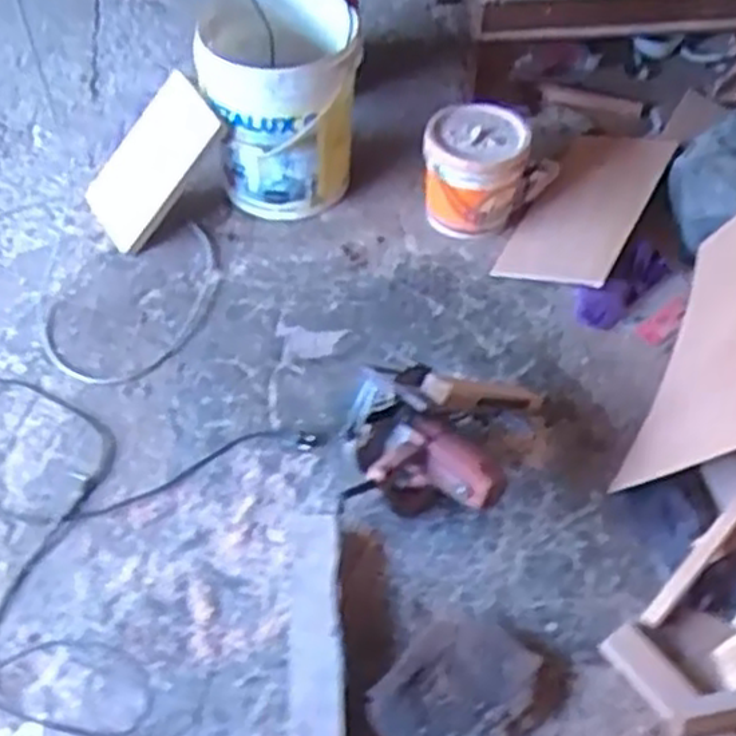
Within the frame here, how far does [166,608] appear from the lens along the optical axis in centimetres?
134.5

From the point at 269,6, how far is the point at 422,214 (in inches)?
19.78

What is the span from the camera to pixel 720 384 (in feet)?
4.556

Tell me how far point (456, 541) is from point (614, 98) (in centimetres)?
113.3

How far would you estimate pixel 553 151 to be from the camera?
7.087ft

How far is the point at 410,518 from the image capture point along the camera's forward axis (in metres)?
1.451

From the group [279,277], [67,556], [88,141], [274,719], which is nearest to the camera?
[274,719]

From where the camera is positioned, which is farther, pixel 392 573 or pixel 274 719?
pixel 392 573

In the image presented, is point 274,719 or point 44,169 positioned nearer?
point 274,719

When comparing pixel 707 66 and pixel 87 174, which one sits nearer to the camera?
pixel 87 174

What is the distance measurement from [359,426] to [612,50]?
1.312 m

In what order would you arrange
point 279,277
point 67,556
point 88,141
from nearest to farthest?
1. point 67,556
2. point 279,277
3. point 88,141

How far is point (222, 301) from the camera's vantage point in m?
1.737

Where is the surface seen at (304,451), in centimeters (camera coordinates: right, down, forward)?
(-10.4, 13.6, 150.9)

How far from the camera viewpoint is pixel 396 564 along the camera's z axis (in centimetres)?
141.0

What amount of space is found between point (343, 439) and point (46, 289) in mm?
701

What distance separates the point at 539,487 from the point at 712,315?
0.477 m

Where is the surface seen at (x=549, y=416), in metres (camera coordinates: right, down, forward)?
(0.302, 0.081, 1.565)

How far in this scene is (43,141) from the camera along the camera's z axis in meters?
1.969

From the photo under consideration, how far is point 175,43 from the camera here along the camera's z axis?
7.245ft

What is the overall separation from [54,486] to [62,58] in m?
1.188

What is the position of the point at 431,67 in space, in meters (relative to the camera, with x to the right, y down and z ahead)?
(0.145, -0.691, 2.129)

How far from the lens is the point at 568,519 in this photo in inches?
57.82
